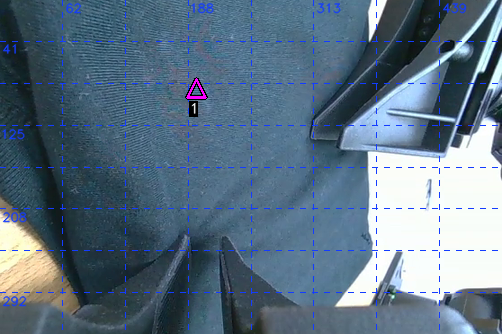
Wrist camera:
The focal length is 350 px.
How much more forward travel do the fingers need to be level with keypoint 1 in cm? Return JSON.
{"result_cm": 4.0}
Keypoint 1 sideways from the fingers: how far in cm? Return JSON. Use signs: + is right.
{"right_cm": -0.2}
